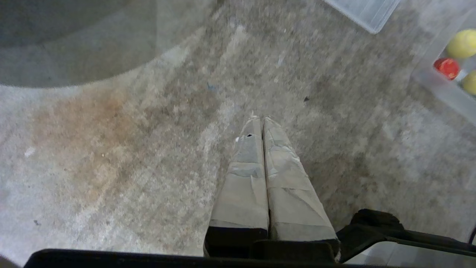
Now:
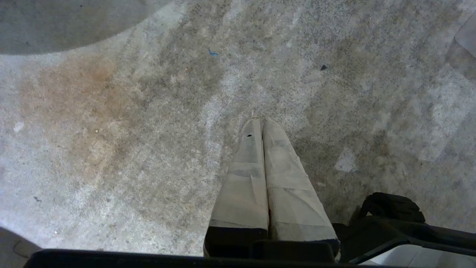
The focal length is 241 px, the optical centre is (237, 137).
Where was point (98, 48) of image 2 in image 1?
[111, 82]
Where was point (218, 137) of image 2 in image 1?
[214, 160]
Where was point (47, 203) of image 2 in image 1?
[46, 226]
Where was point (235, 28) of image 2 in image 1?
[230, 66]
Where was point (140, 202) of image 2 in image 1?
[138, 224]
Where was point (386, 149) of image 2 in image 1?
[366, 170]
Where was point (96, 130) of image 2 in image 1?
[103, 154]
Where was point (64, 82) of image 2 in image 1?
[77, 111]
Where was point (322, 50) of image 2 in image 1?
[304, 84]
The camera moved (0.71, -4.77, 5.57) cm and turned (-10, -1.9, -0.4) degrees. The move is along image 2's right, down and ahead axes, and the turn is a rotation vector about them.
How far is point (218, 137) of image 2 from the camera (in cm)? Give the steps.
Match in image 1: (214, 160)
Lens distortion: small
Without the rotation = (214, 160) rotated by (10, 1.9, 0.4) degrees = (222, 118)
Disparity in y = 118 − 137 = -19 px
Pixels from centre = 118 − 137 = -19 px
Depth = (focal length × move down − pixels from centre × move ahead) / disparity = (241 × (-4.77) − (-19) × 5.57) / (-19) = (-1149.57 − (-105.83)) / (-19) = -1043.74 / (-19) = 54.9 cm
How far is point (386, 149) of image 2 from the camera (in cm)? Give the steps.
Match in image 1: (366, 170)
Lens distortion: small
Without the rotation = (366, 170) rotated by (10, 1.9, 0.4) degrees = (375, 129)
Disparity in y = 129 − 149 = -20 px
Pixels from centre = 129 − 137 = -8 px
Depth = (focal length × move down − pixels from centre × move ahead) / disparity = (241 × (-4.77) − (-8) × 5.57) / (-20) = (-1149.57 − (-44.56)) / (-20) = -1105.01 / (-20) = 55.3 cm
